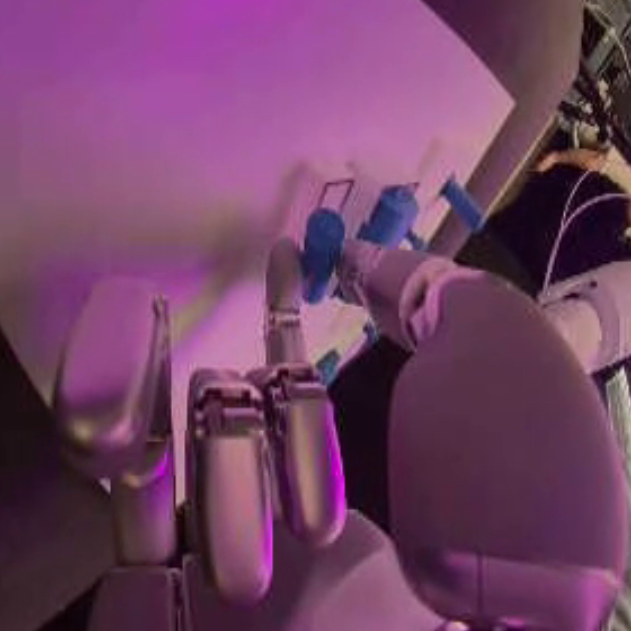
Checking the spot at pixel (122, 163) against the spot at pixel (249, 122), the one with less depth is the spot at pixel (122, 163).
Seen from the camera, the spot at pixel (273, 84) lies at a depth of 8.6 cm.
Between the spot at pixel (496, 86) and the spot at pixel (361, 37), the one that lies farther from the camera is the spot at pixel (496, 86).
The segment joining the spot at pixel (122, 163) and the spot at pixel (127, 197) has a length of 0.9 cm.
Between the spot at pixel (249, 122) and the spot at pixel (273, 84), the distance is 1.3 cm.
